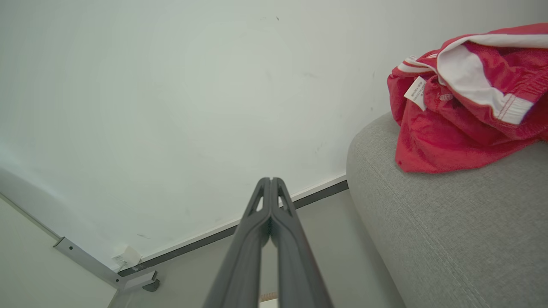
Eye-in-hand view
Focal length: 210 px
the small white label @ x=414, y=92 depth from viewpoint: 22.7 centimeters
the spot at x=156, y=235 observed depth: 91.3 centimeters
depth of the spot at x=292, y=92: 60.8 centimeters
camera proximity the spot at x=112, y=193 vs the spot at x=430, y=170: the spot at x=430, y=170
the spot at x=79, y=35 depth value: 52.0 centimeters
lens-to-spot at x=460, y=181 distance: 22.0 centimeters
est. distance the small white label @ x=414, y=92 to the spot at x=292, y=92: 41.9 centimeters
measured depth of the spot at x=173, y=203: 81.6 centimeters
